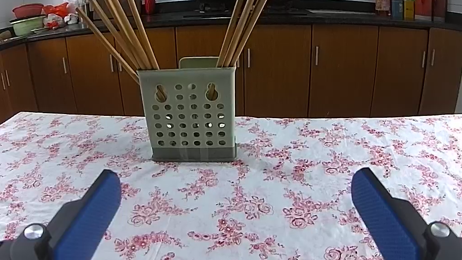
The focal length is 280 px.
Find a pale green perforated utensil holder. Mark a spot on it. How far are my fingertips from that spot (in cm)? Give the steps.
Where the fingertips would meet: at (239, 172), depth ~ 12.9 cm
Pale green perforated utensil holder: at (191, 127), depth ~ 38.8 cm
Ahead = object depth - fingertip depth = 38.8 - 12.9 = 25.9 cm
Right of the fingertips ~ -6.5 cm
Down from the fingertips ~ 1.0 cm
Straight-line distance = sqrt(ahead**2 + right**2 + down**2) = sqrt(25.9**2 + (-6.5)**2 + 1.0**2) = 26.7 cm
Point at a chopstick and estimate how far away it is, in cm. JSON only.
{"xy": [221, 58], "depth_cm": 35.2}
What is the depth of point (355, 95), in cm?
158.8
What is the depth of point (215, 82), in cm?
36.3
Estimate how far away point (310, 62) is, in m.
1.53
